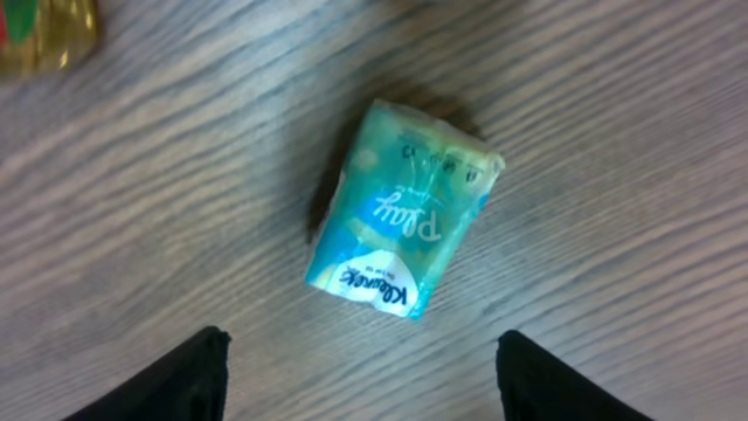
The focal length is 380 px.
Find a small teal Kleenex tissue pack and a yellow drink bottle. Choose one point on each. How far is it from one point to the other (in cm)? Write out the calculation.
Small teal Kleenex tissue pack: pixel (403, 222), depth ~ 13.5 cm
Yellow drink bottle: pixel (47, 28), depth ~ 13.1 cm
Offset across the image ~ 14.2 cm
Depth offset = 13.5 - 13.1 = 0.4 cm
Distance = sqrt(offset across the image**2 + depth offset**2) = sqrt(14.2**2 + 0.4**2) = 14.2 cm
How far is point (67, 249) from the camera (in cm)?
16.9
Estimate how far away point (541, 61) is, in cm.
14.1
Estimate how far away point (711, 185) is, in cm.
16.2
